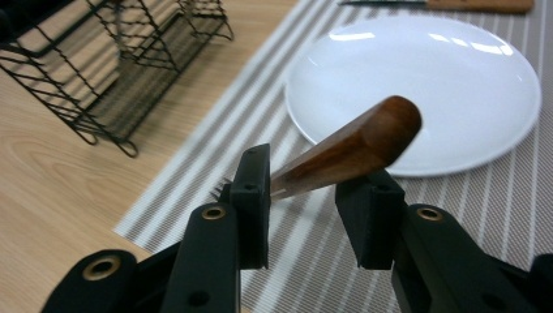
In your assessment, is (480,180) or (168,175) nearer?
(480,180)

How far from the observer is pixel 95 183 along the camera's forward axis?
0.901 ft

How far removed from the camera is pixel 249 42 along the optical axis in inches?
14.48

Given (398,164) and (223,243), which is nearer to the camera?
(223,243)

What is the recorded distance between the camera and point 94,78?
1.284 feet

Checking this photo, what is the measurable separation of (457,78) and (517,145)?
80 mm

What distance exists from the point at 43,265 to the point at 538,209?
36.9cm

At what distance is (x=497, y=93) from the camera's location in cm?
23.5

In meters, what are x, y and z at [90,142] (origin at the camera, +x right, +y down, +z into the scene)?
(-0.202, -0.015, 0.307)

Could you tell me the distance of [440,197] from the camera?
200 millimetres

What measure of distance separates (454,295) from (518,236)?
17.8cm

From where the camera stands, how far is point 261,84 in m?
0.31

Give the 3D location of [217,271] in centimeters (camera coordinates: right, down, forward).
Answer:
(-1.1, 2.2, 5.3)

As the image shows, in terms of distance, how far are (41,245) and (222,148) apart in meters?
0.18

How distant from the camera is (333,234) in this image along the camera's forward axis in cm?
20.0

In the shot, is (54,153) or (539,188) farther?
(54,153)

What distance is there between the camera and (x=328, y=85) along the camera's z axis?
284 millimetres

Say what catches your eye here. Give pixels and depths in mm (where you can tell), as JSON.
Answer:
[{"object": "knife", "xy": [457, 4]}, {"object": "white plate", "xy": [418, 78], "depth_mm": 268}, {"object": "handle", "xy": [364, 140]}, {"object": "black wire cutlery rack", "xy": [98, 72]}]
